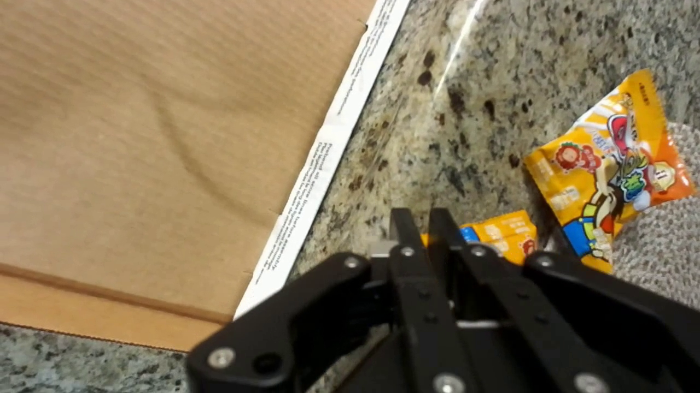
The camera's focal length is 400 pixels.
Between the point at (264, 208) and the small glossy orange-yellow packet located at (501, 234), the one that comes first in depth is the small glossy orange-yellow packet located at (501, 234).
From the viewpoint of this photo, the point at (445, 365) is 73 mm away.
The camera depth at the point at (464, 232) is 201 mm.
Looking through the camera, the point at (428, 301) is about 95 mm away.
The estimated distance from the point at (479, 225) to the small glossy orange-yellow packet located at (501, 234) is 14 mm.
